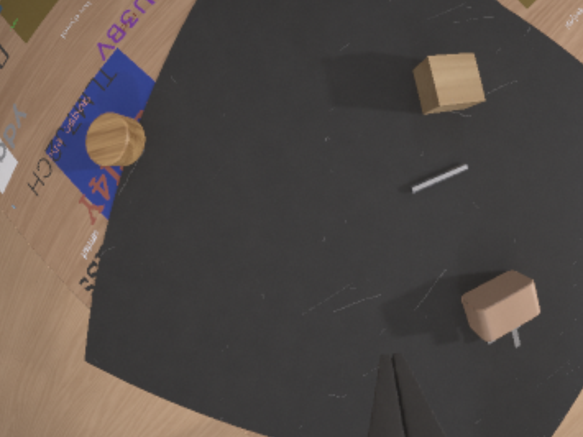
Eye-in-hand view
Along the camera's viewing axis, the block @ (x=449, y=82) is 17.6 centimetres out.
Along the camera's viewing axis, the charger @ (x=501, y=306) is 18.6 centimetres out.
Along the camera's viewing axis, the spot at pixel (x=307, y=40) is 20.5 centimetres out.
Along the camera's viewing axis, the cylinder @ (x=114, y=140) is 19.1 centimetres out.
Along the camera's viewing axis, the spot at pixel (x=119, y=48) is 21.1 centimetres out.
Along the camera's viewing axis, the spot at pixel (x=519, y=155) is 20.7 centimetres out.
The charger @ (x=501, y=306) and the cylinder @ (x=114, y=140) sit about 25.0 centimetres from each other.
